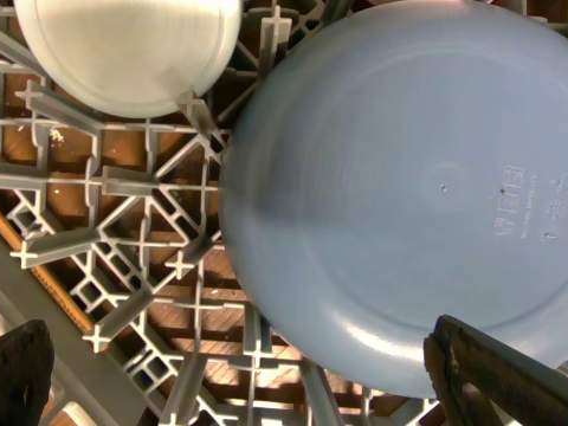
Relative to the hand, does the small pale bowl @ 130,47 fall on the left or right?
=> left
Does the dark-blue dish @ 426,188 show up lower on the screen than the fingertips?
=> no
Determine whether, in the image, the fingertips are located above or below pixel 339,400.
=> above
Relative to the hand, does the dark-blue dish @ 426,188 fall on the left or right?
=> right
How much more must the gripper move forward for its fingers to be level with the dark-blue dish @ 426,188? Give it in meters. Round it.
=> 0.07
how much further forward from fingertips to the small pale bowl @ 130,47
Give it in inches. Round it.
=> 5
